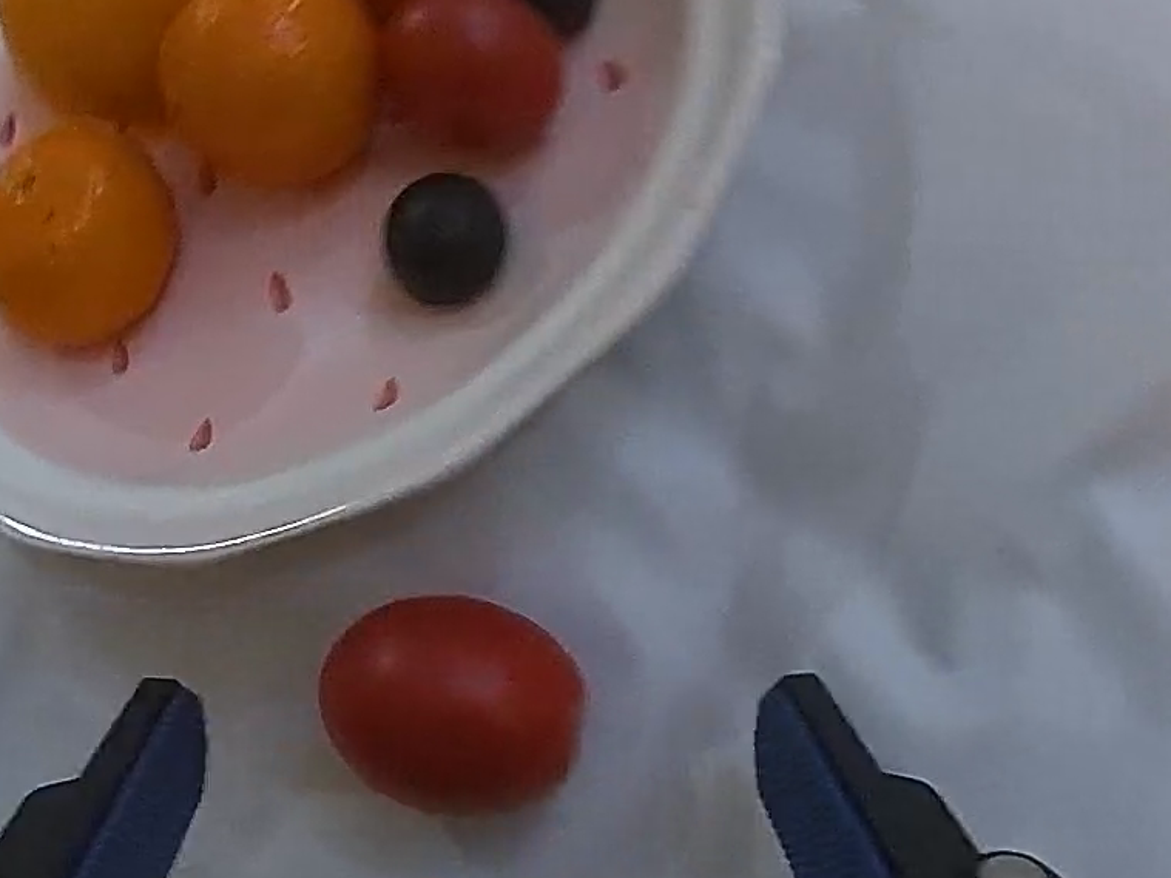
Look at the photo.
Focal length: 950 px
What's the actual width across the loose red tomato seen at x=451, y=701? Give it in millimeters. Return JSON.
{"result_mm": 38}
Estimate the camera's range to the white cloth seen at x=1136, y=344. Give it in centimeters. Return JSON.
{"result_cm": 11.5}
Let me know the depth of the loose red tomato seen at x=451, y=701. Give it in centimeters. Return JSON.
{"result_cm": 12.6}
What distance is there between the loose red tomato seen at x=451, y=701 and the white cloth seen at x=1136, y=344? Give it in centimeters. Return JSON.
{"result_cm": 11.2}
